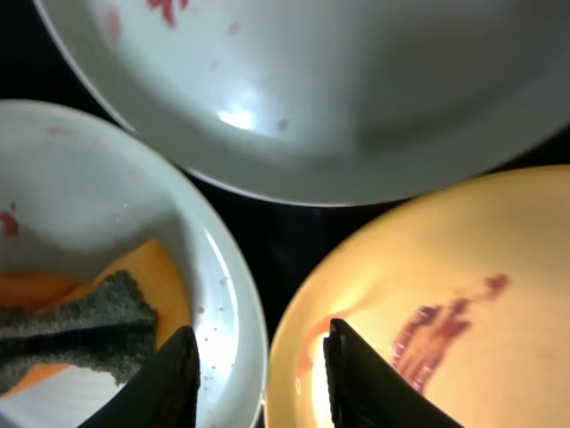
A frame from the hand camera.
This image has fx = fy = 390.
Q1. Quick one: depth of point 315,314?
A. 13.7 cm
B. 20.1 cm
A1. A

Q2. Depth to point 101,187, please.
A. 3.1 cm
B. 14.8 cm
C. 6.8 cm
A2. B

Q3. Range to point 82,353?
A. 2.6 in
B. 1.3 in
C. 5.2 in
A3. C

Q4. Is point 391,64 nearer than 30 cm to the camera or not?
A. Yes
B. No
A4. A

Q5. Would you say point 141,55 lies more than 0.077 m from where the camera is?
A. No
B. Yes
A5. B

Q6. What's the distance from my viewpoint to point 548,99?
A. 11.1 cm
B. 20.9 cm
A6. A

